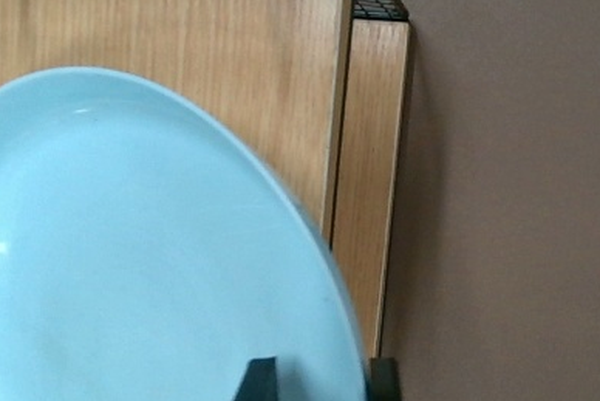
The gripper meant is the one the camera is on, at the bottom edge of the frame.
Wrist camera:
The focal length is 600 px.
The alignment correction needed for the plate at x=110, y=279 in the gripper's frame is 6.7 centimetres left and 2.4 centimetres up.
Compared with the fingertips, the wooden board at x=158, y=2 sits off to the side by 5.5 centimetres left.
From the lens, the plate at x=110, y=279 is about 18.5 centimetres away.
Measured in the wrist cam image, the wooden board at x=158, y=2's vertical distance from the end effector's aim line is 11.1 centimetres up.
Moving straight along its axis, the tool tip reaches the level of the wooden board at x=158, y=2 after 4.6 centimetres.
